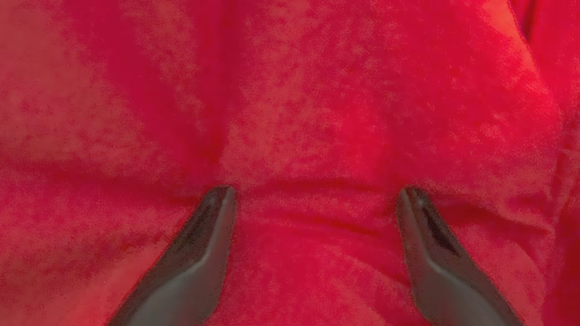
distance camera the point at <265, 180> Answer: The camera is 11.0 cm from the point at <265, 180>.
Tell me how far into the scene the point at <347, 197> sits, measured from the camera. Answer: It's about 11.1 cm away.
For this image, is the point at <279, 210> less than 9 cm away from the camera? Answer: no
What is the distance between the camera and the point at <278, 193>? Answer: Depth: 11.3 cm.
